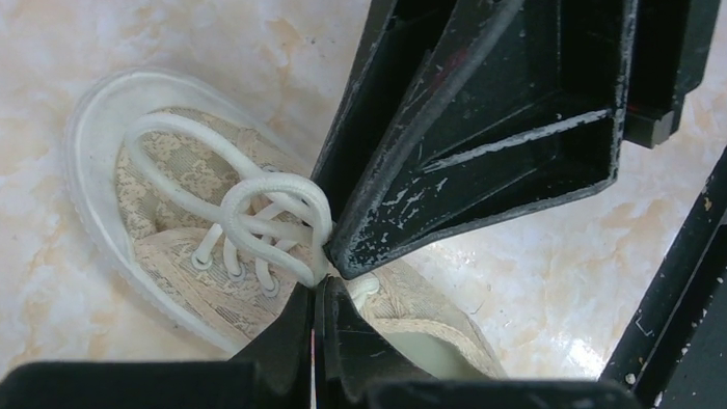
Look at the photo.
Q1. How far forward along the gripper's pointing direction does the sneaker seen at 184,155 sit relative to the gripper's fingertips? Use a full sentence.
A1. Only counting the approach direction, the sneaker seen at 184,155 is forward of the fingertip plane by 0.072 meters.

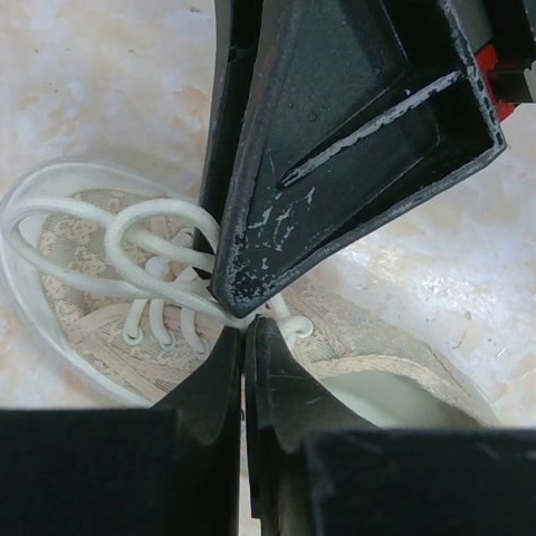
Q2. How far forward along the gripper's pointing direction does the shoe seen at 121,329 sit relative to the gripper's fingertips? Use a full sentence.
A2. Only counting the approach direction, the shoe seen at 121,329 is forward of the fingertip plane by 0.026 meters.

